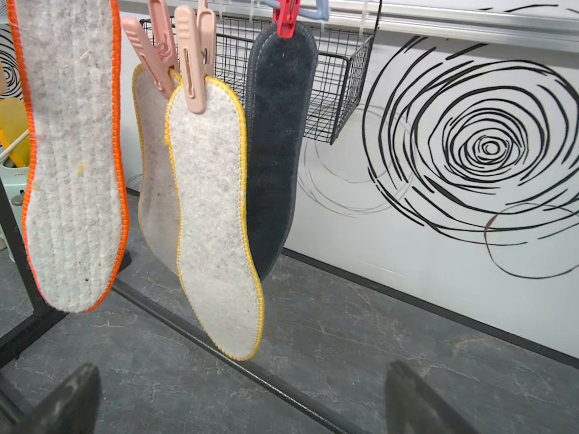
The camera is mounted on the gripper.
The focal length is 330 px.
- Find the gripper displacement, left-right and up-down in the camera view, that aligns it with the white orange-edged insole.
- 9.7 cm to the left, 2.8 cm up
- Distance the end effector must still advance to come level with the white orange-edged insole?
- roughly 11.3 cm
